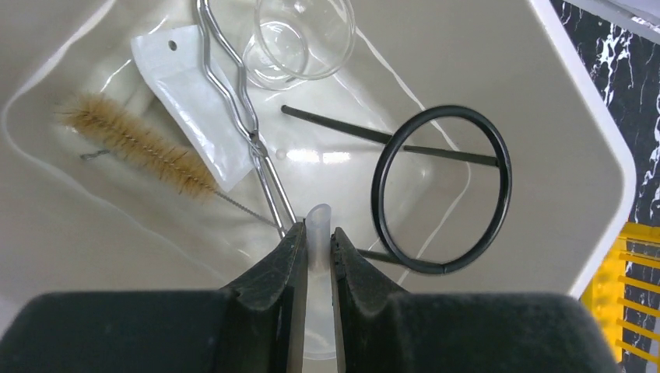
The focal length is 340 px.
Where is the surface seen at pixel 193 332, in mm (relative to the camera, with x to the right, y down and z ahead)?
(-12, 14, 32)

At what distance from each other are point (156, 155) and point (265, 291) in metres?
0.162

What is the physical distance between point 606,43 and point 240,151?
17.89 inches

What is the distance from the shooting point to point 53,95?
0.558 feet

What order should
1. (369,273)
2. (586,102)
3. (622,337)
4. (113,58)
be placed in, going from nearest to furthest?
(369,273) < (586,102) < (113,58) < (622,337)

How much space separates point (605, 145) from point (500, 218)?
0.070 m

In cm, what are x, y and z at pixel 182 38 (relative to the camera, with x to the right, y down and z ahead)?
(-8.7, -9.3, 20.5)

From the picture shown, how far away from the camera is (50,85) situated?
0.544ft

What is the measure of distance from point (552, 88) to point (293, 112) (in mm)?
160

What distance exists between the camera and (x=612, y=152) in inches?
6.97

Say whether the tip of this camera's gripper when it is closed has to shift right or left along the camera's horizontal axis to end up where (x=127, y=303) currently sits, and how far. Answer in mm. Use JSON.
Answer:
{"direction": "left", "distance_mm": 17}

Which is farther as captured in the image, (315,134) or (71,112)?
(315,134)

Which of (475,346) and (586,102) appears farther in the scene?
(586,102)

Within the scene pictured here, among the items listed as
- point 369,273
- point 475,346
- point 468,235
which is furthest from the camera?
point 468,235

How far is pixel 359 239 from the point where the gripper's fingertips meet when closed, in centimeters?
14.4

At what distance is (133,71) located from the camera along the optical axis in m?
0.202

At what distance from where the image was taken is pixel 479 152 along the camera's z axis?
250mm

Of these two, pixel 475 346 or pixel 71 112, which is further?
pixel 71 112

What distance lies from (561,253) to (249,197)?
0.200m

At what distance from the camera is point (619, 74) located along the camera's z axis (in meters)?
0.414

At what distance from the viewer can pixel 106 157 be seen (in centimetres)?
20.2

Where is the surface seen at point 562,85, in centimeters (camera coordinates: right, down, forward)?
(11.7, -5.1, 16.3)

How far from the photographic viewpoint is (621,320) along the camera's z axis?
1.481 feet

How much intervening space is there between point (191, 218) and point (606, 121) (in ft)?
0.806

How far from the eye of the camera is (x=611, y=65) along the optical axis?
0.405 meters

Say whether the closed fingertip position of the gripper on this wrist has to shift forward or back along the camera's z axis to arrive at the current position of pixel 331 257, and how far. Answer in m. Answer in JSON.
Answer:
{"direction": "back", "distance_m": 0.027}

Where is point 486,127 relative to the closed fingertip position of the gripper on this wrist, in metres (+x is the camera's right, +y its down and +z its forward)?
(0.082, -0.048, 0.015)
